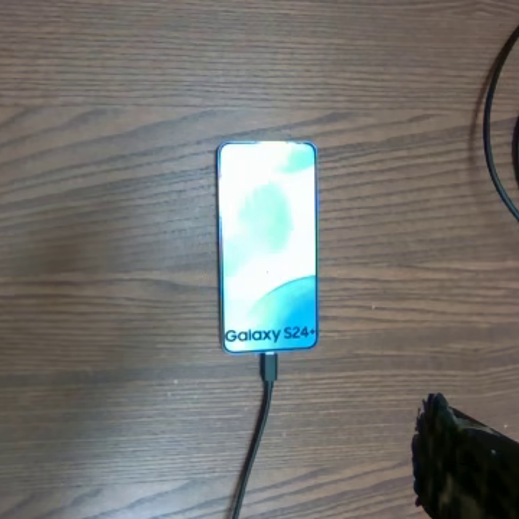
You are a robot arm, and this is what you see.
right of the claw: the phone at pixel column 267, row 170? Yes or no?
Yes.
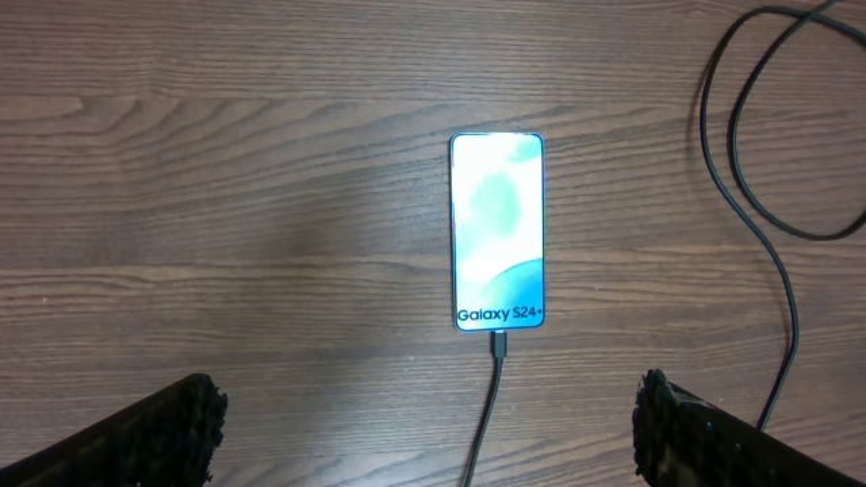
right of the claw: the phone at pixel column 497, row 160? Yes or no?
Yes.
